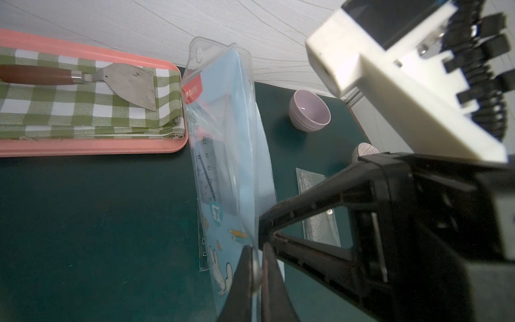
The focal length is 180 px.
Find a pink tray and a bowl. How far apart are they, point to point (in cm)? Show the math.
Pink tray: pixel (108, 146), depth ~ 27.3 cm
Bowl: pixel (312, 108), depth ~ 49.5 cm
Difference across the image ~ 39.5 cm
Depth difference = 49.5 - 27.3 = 22.2 cm
Total distance = sqrt(difference across the image**2 + depth difference**2) = sqrt(39.5**2 + 22.2**2) = 45.3 cm
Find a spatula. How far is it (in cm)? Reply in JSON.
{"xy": [129, 79], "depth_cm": 32.3}
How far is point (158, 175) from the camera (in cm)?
28.9
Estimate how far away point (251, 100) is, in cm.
9.6
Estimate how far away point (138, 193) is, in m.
0.27
